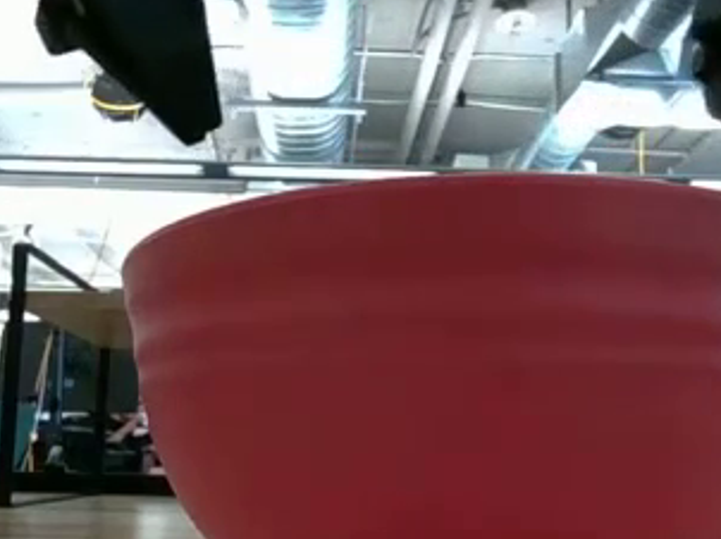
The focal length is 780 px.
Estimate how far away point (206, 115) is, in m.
0.344
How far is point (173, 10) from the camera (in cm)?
32.7
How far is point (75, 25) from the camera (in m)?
0.353
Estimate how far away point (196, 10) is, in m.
0.328
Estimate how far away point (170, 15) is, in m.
0.326
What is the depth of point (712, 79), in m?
0.374
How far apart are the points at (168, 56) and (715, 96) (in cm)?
25.5
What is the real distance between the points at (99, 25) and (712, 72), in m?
0.287
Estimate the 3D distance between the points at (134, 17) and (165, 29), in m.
0.014
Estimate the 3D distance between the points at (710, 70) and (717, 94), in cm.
1.2
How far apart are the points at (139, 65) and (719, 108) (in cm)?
28.0
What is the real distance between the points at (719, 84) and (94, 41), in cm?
29.3
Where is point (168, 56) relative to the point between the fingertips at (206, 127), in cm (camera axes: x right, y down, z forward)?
-1.1, -2.0, -3.2
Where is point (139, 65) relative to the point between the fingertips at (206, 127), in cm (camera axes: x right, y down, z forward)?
-3.1, -2.9, 0.0
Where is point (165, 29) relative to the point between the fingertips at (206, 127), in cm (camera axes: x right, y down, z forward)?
-1.2, -3.0, -3.4
